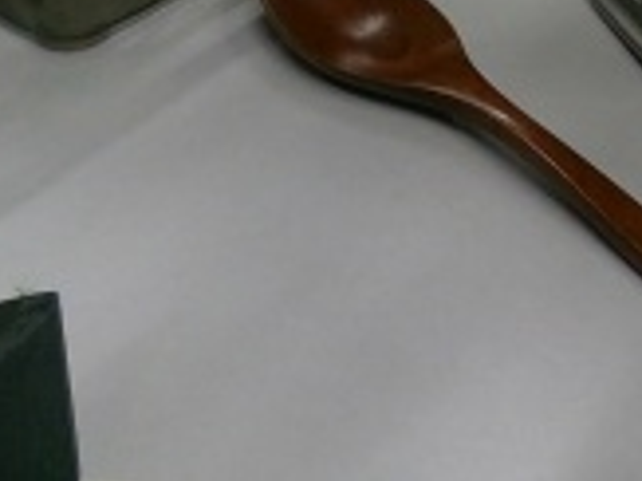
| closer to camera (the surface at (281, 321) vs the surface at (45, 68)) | surface at (281, 321) |
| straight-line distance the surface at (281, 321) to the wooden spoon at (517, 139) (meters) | 0.070 |
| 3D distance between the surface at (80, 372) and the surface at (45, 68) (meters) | 0.092 |
